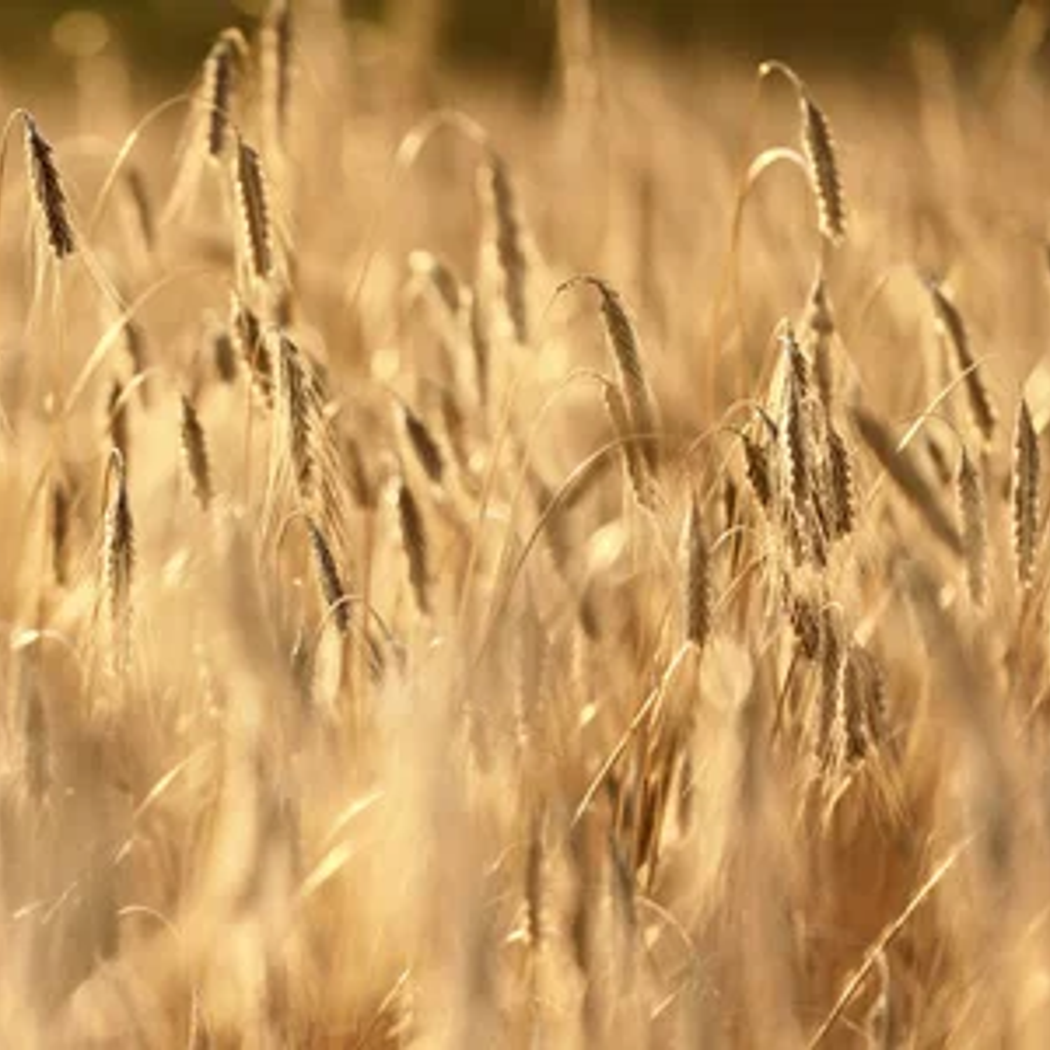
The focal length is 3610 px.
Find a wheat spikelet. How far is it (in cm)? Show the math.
Position in the image: (796, 453)
Endpoints: (782, 323), (806, 561)
Size in the image = √((806 − 782)² + (561 − 323)²) = 239 px
Actual size ≈ 10.0 cm
Depth = focal length × actual size ÷ size in the image = 3610 × 10.0 ÷ 239 = 151.0 cm
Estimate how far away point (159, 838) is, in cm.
164.9
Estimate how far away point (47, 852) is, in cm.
146.0
